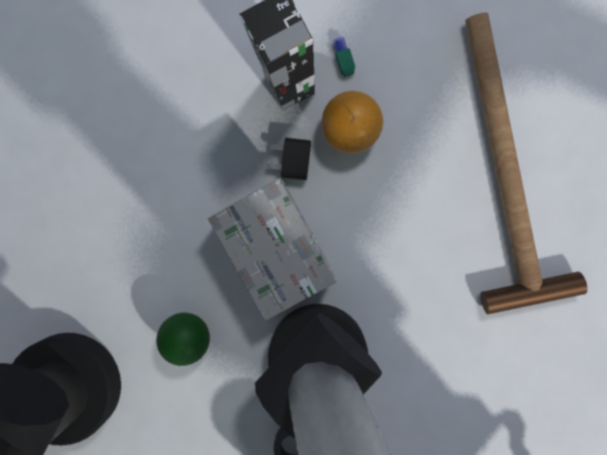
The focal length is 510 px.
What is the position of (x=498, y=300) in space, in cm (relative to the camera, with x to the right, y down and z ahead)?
(21.6, 8.2, 56.7)

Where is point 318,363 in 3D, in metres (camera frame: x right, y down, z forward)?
(0.013, 0.124, 0.467)

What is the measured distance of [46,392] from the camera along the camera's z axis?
48.1 centimetres

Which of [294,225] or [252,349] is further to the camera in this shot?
[252,349]

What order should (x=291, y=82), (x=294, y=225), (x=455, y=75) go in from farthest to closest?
(x=455, y=75) > (x=294, y=225) > (x=291, y=82)

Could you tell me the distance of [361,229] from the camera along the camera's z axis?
595 mm

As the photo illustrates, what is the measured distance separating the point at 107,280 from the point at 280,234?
230 millimetres

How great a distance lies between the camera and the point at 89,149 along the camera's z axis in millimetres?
600

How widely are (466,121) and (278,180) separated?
0.23 m

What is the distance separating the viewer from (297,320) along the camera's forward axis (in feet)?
1.86

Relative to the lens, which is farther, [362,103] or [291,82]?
[362,103]

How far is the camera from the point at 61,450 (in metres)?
0.62

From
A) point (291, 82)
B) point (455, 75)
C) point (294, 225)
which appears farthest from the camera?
point (455, 75)

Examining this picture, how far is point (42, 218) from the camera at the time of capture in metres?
0.60

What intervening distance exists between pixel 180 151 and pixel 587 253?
48.5cm

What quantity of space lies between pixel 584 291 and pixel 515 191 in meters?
0.14

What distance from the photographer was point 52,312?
610mm

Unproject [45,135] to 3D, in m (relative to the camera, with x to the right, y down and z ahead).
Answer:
(-0.302, -0.109, 0.600)

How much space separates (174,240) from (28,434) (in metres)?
0.25

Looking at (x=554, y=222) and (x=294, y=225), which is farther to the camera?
(x=554, y=222)

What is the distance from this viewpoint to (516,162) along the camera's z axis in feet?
1.85

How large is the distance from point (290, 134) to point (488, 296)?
0.29 meters

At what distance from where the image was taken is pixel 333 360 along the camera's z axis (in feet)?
1.52
